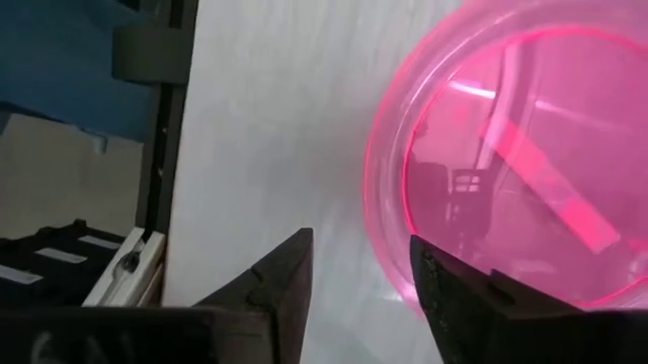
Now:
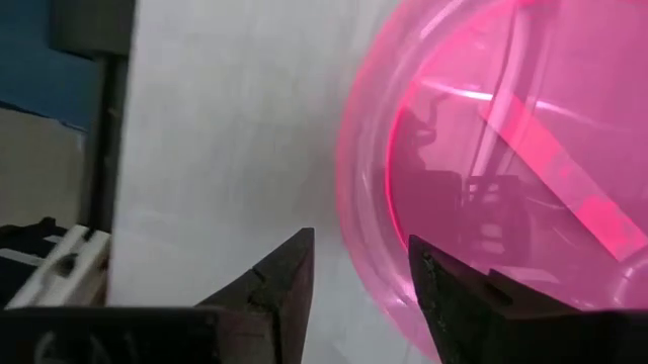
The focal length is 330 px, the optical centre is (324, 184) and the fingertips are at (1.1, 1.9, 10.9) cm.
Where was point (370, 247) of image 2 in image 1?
[389, 237]
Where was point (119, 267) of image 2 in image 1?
[174, 261]
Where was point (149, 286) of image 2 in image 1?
[200, 278]
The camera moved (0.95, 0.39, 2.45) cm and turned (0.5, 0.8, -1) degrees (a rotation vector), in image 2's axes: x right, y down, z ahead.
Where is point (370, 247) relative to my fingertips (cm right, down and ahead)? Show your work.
Match in image 1: (389, 237)
Lens distortion: small
With the camera's turn undone = (389, 237) rotated by (-0.5, -0.8, 1) degrees = (383, 241)
Parallax in x = 383 - 370 = 13 px
Pixels from centre = 383 - 324 = 59 px
Depth = (focal length * move right - pixels from centre * move ahead) / parallax = (330 * 0.95 - 59 * 2.45) / 13 = (313.5 - 144.55) / 13 = 168.95 / 13 = 13.0 cm
Right of the camera = (x - centre x) * depth / focal length = (370 - 324) * 13.0 / 330 = 1.8 cm
Down from the camera = (y - centre y) * depth / focal length = (247 - 184) * 13.0 / 330 = 2.5 cm
From the fingertips = (right, down, depth) - fingertips = (1.8, 2.5, 13.0) - (1.1, 1.9, 10.9) = (0.7, 0.6, 2.1) cm
Would closing now pinch that exact spot? no
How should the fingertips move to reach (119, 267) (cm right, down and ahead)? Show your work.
Match in image 1: (174, 261)
Lens distortion: small
With the camera's turn undone = (174, 261) rotated by (-0.5, -0.8, 1) degrees = (167, 262)
Parallax in x = 167 - 119 = 48 px
Pixels from centre = 167 - 324 = -157 px
Depth = (focal length * move right - pixels from centre * move ahead) / parallax = (330 * 0.95 - (-157) * 2.45) / 48 = (313.5 - (-384.65)) / 48 = 698.15 / 48 = 14.5 cm
Right of the camera = (x - centre x) * depth / focal length = (119 - 324) * 14.5 / 330 = -9.0 cm
Down from the camera = (y - centre y) * depth / focal length = (267 - 184) * 14.5 / 330 = 3.6 cm
From the fingertips = (right, down, depth) - fingertips = (-9.0, 3.6, 14.5) - (1.1, 1.9, 10.9) = (-10.1, 1.7, 3.6) cm
Would closing now pinch that exact spot? no
